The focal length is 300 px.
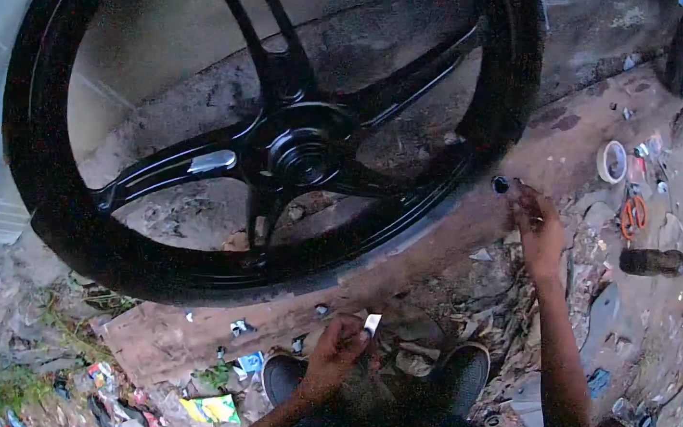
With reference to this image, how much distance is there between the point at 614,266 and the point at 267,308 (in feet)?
2.540

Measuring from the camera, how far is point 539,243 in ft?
1.246

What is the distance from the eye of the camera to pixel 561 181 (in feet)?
1.522

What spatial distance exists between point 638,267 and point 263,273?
2.854ft

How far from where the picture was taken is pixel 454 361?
1.645 feet

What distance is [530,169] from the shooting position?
0.455 meters

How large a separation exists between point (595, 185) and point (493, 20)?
46.2 centimetres

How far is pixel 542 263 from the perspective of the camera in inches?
14.25

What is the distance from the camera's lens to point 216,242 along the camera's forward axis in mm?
529

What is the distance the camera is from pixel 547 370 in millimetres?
306

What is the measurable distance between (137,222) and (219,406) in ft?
1.500

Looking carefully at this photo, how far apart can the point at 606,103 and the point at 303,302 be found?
776 mm

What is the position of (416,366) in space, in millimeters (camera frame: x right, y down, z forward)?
(142, 300, 510)

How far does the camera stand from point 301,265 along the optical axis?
41.1cm

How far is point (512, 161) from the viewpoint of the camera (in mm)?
460

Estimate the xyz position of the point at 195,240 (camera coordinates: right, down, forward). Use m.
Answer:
(-0.273, 0.050, 0.503)

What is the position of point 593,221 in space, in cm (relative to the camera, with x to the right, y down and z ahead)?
(56.2, 1.9, 48.3)
